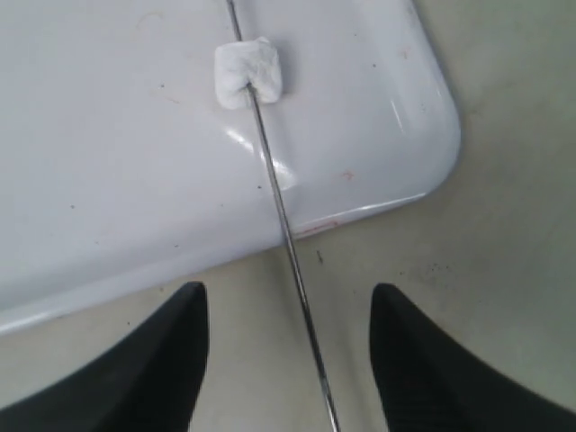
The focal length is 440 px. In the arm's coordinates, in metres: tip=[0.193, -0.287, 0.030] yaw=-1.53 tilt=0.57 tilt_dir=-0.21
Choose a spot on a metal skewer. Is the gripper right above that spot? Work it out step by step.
Metal skewer: at (290, 244)
Going straight down, the gripper lands at: (275, 306)
Offset right in the image ≈ 0.005 m
Offset up in the image ≈ 0.021 m
Image right, in the arm's axes = (cos(yaw), sin(yaw)) = (cos(-1.53), sin(-1.53)) = (0.041, -0.999)
Image up, in the arm's axes = (-sin(yaw), cos(yaw)) = (0.999, 0.041)
Move = offset right × image right + offset up × image up = 0.005 × (0.041, -0.999) + 0.021 × (0.999, 0.041) = (0.021, -0.004) m
Goal = tip + move = (0.193, -0.287) + (0.021, -0.004) = (0.214, -0.291) m
Distance to move = √(0.021² + (-0.004)²) = 0.021 m
Lined up (within 0.02 m)? 0.021 ≥ 0.02, so no
